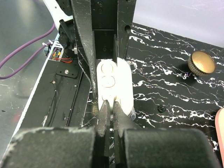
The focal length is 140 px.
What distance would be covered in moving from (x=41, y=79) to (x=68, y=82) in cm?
8.6

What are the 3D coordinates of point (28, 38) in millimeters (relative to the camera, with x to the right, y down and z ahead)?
(-312, -172, 496)

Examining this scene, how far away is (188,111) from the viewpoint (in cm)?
50.3

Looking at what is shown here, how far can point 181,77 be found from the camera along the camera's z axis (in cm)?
56.5

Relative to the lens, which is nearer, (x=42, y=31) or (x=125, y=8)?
(x=125, y=8)

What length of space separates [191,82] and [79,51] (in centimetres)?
52.7

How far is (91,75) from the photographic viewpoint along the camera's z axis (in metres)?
0.161

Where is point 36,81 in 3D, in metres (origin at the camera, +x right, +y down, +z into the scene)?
(-0.246, -0.012, 0.434)

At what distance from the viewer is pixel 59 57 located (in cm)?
48.9

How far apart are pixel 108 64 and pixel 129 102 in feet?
0.162

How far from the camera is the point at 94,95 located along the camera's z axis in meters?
0.162

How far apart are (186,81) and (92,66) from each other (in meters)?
0.519

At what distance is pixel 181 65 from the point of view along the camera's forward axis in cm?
59.2

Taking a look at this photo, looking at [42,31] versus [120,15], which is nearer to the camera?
[120,15]

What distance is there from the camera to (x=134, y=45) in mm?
585

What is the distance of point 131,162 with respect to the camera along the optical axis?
2.9 cm

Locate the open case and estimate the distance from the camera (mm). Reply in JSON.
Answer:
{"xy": [109, 79], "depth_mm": 150}

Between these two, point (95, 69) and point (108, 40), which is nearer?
point (95, 69)
